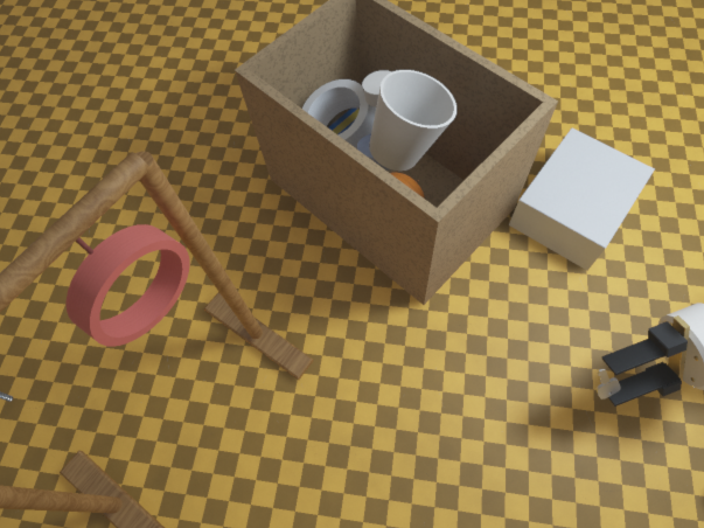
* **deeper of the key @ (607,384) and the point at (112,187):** the key @ (607,384)
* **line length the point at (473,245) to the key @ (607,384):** 239 millimetres
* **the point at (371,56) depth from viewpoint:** 735 millimetres
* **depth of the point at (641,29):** 902 millimetres
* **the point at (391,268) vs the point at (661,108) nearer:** the point at (391,268)
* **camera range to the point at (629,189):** 690 millimetres
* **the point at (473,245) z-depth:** 710 millimetres
